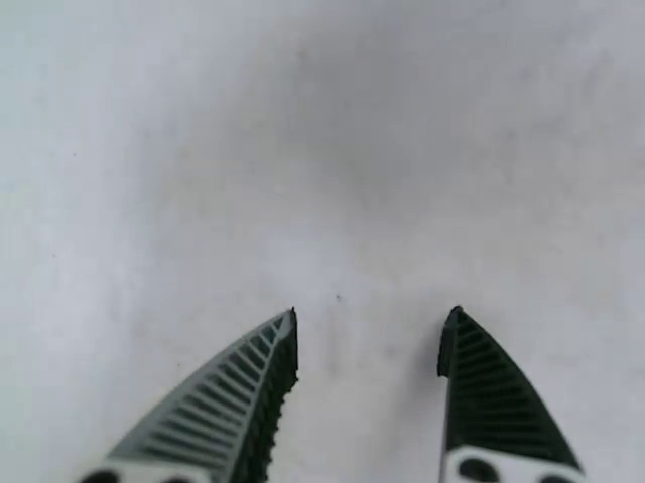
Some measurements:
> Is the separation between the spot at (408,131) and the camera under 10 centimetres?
no
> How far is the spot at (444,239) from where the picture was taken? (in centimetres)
Approximately 14.1 centimetres.
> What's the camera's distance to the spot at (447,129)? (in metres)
Its depth is about 0.144 metres.
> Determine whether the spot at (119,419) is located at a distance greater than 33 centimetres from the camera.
no
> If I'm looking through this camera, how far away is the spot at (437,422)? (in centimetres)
Looks like 13.6 centimetres.
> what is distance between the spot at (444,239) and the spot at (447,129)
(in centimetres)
It comes to 3.5 centimetres.
